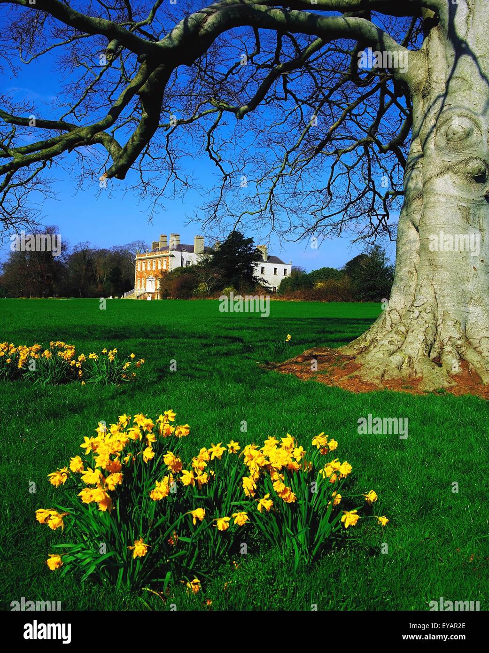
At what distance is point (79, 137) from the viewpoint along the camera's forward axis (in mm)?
6539

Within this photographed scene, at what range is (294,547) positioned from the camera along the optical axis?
2494mm

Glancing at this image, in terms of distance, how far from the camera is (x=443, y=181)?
660cm

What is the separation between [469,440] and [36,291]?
7052 cm

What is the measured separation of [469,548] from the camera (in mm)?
2734

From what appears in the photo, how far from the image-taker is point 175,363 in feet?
25.2

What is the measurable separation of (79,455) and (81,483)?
41.6 inches

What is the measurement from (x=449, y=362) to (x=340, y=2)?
19.1 feet

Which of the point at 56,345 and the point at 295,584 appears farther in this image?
the point at 56,345

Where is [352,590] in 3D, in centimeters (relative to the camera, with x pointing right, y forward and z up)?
(57, 237, -140)

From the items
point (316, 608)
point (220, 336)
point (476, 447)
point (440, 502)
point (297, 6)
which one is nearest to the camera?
point (316, 608)

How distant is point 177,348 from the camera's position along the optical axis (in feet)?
33.3

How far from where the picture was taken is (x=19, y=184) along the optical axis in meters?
8.05

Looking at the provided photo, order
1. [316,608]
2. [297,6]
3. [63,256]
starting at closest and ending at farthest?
[316,608] < [297,6] < [63,256]

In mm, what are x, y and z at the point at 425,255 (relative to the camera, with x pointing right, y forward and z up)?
(2742, 6773, 1072)

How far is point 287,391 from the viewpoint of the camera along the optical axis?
636 centimetres

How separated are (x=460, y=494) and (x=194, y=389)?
3884mm

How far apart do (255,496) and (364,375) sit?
4.19 metres

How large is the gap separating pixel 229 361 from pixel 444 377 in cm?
391

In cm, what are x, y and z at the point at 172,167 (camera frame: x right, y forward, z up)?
(-165, 1020, 364)

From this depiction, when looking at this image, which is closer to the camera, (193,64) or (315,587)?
(315,587)

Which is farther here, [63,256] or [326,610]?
[63,256]

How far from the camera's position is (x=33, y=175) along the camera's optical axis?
846cm
